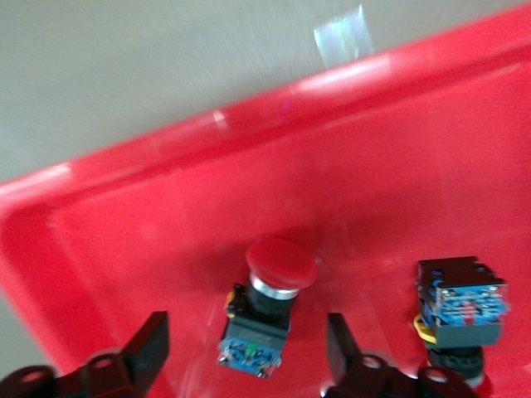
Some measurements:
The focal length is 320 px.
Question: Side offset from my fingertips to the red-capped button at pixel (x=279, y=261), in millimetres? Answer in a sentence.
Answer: In the left-right direction, the red-capped button at pixel (x=279, y=261) is displaced from the claw by 16 millimetres right.

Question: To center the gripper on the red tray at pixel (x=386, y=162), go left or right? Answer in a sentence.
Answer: To grasp the red tray at pixel (x=386, y=162), the jaws have to slide right.

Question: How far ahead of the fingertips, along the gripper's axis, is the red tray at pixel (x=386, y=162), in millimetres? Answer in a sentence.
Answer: Along the tool axis, the red tray at pixel (x=386, y=162) sits beyond the tool tip by 8 millimetres.

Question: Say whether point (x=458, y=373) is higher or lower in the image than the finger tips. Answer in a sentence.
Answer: Point (x=458, y=373) is lower in the image.

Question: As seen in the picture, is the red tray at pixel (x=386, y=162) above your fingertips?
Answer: Yes.

